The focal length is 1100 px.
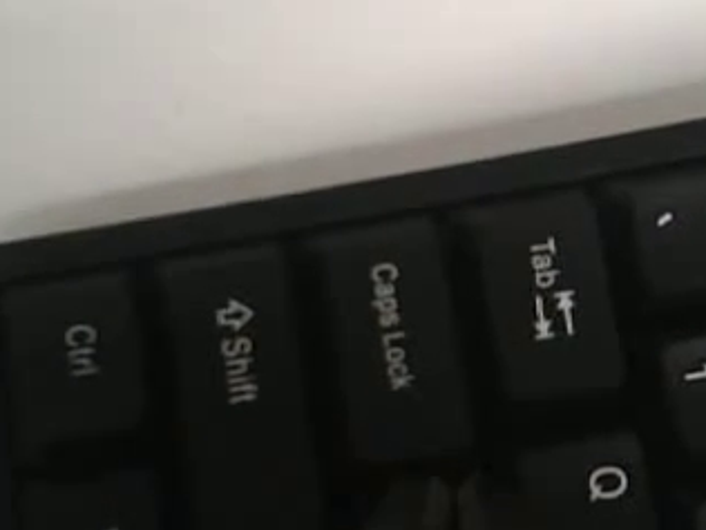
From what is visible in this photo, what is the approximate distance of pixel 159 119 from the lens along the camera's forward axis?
0.515 feet

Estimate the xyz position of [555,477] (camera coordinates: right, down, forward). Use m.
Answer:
(0.024, 0.025, 0.126)

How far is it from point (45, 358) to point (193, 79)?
0.045 meters

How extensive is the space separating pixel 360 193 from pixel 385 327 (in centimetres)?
1.8

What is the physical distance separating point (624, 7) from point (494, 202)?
4.1 cm

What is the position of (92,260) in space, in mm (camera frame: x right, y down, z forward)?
(-32, 0, 141)

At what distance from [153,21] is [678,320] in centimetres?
8.4

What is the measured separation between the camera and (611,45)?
154 mm

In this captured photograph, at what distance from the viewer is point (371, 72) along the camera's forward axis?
0.156m

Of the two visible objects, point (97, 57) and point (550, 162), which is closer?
point (550, 162)

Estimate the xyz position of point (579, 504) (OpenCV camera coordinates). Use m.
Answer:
(0.026, 0.028, 0.125)

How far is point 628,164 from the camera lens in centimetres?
13.4

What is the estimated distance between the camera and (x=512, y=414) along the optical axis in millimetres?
128

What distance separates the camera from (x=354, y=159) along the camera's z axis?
154 mm

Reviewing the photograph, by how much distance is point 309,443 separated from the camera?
0.130 metres

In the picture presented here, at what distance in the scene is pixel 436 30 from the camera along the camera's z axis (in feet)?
0.513

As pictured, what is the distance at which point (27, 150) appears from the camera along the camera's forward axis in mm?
158
